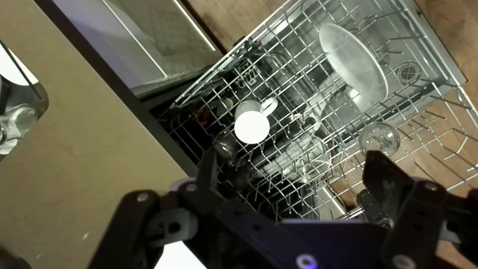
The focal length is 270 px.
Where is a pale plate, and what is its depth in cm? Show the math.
Location: (352, 61)
Edge pixels: (321, 25), (385, 98)
Span in pixels = √((385 − 321)² + (98 − 25)²) = 97 px
Real span ≈ 19.4 cm
Distance = focal length × real span ÷ span in pixels = 270 × 19.4 ÷ 97 = 54.0 cm
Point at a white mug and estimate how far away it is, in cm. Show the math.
Location: (251, 125)
Edge pixels: (245, 142), (258, 101)
Span in pixels = √((258 − 245)² + (142 − 101)²) = 43 px
Real span ≈ 10.6 cm
Distance = focal length × real span ÷ span in pixels = 270 × 10.6 ÷ 43 = 66.6 cm
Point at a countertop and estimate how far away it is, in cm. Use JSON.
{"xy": [93, 130], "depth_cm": 45.5}
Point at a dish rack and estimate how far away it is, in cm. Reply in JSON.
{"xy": [286, 89], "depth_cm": 71.2}
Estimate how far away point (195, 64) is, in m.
0.83
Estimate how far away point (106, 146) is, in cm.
46.1
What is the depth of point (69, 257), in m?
0.57
